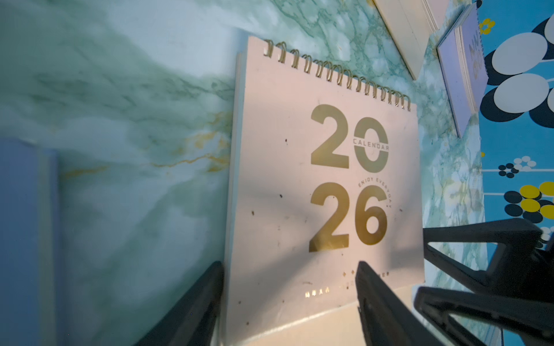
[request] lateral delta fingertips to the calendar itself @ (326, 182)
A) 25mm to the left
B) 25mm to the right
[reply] B
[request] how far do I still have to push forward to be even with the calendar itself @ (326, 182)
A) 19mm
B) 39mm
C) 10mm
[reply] B
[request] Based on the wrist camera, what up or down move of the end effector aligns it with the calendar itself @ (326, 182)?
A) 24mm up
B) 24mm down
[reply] A
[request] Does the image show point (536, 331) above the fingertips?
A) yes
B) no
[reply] B
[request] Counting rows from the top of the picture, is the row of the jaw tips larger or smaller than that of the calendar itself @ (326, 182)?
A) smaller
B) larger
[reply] B
